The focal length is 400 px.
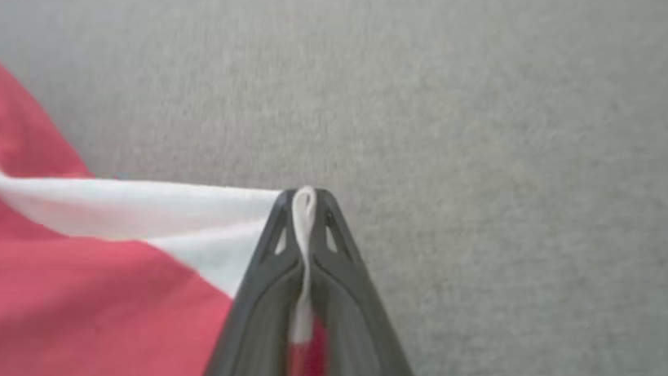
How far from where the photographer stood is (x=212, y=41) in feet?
0.623

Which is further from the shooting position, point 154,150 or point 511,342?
point 154,150

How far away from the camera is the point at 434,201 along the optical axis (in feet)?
0.425

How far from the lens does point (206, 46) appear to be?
0.611 feet

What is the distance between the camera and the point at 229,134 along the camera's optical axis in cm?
14.9

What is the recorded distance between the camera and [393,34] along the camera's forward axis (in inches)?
7.25

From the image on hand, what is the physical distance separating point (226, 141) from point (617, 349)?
0.434 feet

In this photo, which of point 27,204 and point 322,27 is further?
point 322,27

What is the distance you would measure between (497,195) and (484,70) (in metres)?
0.062

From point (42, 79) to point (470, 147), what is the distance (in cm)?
19.6

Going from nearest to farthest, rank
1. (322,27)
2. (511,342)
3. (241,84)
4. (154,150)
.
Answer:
(511,342) → (154,150) → (241,84) → (322,27)

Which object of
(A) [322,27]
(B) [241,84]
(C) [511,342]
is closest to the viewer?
(C) [511,342]

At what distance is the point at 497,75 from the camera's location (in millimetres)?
164

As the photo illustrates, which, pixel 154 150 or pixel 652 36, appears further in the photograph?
pixel 652 36

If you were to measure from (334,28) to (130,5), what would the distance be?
0.128 meters

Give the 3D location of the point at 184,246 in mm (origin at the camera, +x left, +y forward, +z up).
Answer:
(43, 112, -17)

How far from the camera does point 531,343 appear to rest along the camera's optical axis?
4.16 inches

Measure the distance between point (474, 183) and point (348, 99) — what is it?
0.189 feet

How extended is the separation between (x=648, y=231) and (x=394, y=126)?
0.083m

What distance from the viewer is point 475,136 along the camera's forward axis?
144 millimetres

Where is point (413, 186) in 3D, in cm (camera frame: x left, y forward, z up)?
(-2.6, 13.3, 0.1)

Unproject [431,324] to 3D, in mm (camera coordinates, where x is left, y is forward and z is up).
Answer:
(-25, 109, -36)

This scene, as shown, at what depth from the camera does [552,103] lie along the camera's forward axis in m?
0.153
